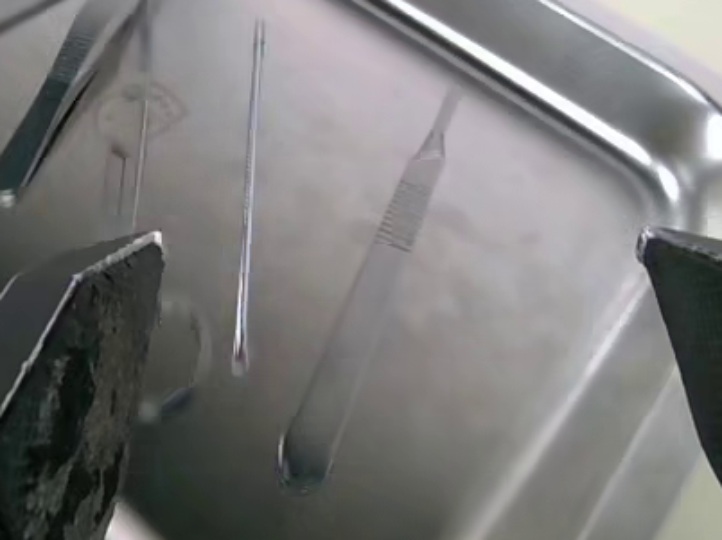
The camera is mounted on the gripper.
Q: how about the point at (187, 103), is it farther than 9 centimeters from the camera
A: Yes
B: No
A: A: Yes
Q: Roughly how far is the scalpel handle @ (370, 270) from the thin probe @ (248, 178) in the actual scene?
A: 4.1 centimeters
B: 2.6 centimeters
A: A: 4.1 centimeters
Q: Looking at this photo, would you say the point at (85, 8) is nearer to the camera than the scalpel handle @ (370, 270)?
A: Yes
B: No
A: B: No
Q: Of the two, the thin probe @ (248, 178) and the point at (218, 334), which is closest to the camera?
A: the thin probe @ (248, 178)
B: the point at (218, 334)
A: B: the point at (218, 334)
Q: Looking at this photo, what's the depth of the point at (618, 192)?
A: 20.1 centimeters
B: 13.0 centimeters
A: A: 20.1 centimeters
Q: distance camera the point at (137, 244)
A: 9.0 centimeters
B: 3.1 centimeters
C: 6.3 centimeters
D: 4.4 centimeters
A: A: 9.0 centimeters
